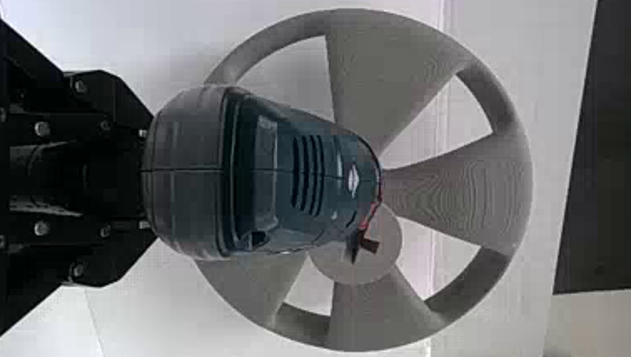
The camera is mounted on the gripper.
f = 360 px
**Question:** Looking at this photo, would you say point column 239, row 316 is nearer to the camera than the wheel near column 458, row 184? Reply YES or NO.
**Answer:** NO

